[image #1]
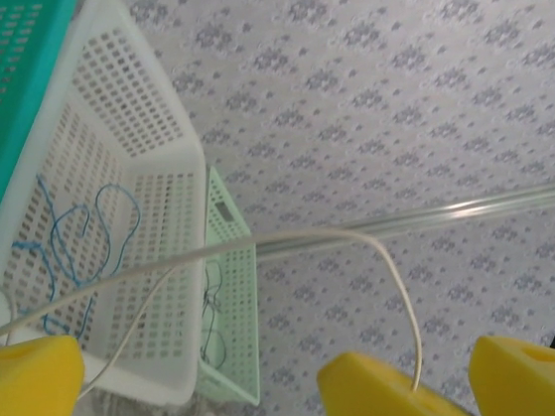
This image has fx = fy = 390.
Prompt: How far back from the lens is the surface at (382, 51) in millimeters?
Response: 561 mm

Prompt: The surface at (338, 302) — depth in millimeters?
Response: 863 mm

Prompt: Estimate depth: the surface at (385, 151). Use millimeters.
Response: 737 mm

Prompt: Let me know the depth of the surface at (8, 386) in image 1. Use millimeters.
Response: 69 mm

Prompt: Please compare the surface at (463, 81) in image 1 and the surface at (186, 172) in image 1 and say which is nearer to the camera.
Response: the surface at (186, 172) in image 1

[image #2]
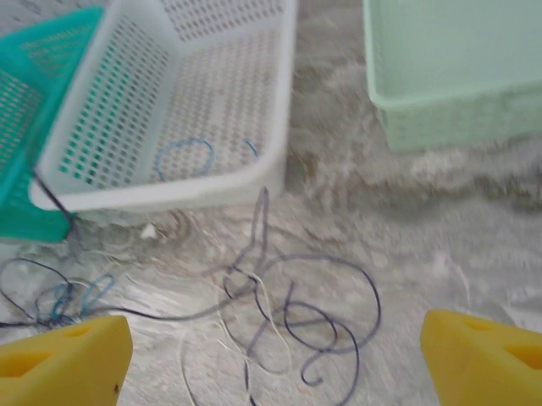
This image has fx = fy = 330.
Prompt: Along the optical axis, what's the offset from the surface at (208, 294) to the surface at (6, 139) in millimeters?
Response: 219 mm

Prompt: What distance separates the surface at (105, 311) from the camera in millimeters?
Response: 356 mm

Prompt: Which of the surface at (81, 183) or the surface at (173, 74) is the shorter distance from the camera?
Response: the surface at (81, 183)

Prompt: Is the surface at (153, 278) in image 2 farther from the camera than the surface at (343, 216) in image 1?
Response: no

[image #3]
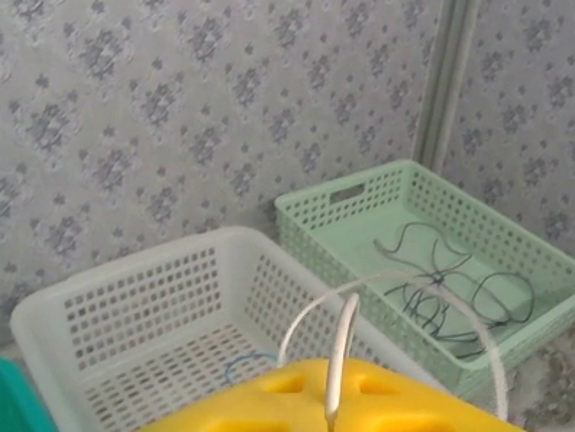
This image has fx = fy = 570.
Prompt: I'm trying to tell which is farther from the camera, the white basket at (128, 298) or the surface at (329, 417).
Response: the white basket at (128, 298)

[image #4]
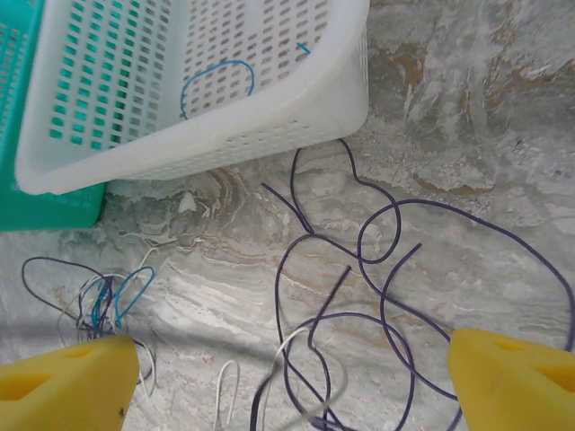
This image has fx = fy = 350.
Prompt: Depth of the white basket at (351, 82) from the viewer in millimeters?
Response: 169 mm

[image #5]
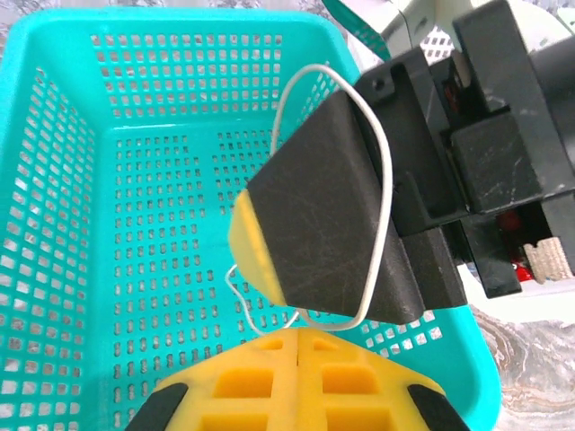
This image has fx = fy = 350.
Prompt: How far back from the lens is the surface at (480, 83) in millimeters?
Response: 72 mm

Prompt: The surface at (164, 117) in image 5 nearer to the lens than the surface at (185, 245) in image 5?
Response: no

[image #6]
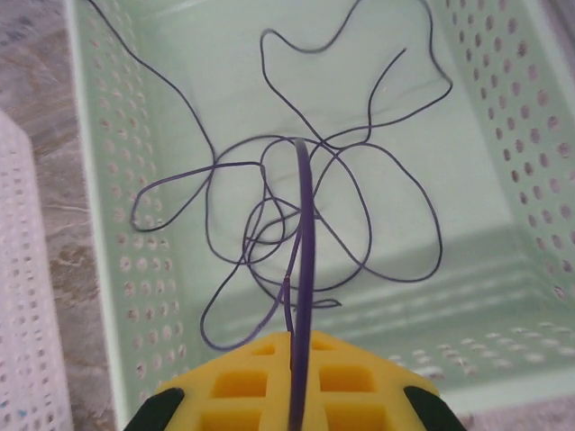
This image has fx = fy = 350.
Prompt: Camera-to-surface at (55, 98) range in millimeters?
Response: 310 mm

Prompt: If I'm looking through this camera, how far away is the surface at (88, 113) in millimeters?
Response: 209 mm

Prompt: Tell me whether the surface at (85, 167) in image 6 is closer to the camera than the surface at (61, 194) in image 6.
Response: yes

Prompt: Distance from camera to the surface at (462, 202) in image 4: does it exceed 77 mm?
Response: yes

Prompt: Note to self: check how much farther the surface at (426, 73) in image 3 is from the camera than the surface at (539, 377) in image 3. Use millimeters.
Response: 260 mm

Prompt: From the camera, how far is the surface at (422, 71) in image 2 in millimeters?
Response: 334 mm

